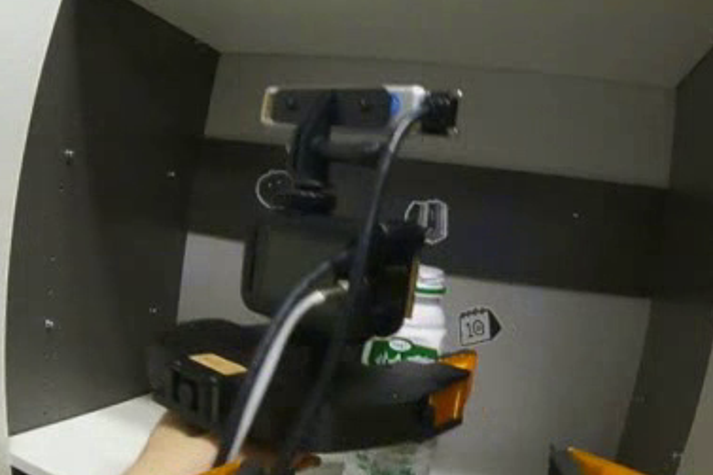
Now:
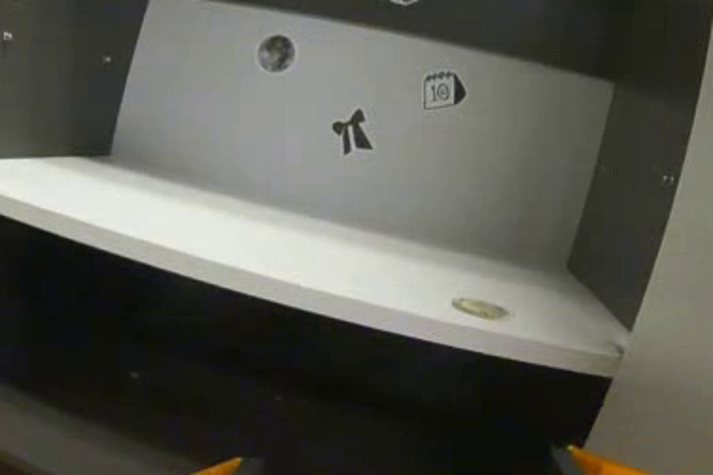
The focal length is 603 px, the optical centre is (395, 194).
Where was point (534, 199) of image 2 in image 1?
[576, 421]
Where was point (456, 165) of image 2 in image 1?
[491, 409]
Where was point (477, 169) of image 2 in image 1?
[518, 397]
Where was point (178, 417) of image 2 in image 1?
out of view
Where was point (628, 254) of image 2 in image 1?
out of view
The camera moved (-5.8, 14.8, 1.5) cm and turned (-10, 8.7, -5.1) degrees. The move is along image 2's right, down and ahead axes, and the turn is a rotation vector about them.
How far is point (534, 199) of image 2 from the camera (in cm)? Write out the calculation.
Match in image 1: (576, 421)
Lens distortion: too large to triangulate
Depth ≈ 53.9 cm
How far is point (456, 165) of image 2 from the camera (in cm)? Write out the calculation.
Match in image 1: (491, 409)
Lens distortion: too large to triangulate
Depth ≈ 54.1 cm
